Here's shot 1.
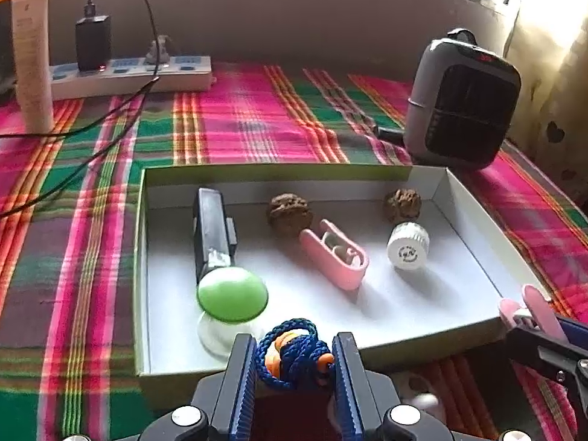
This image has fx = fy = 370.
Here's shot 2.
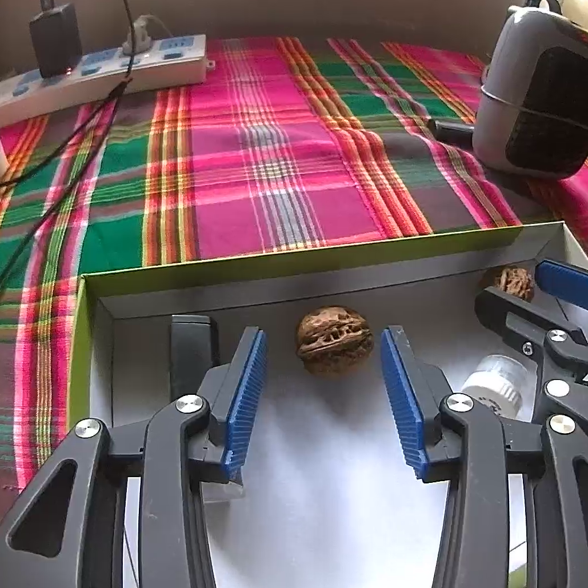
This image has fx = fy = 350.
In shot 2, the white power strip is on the left.
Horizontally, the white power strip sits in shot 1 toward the left.
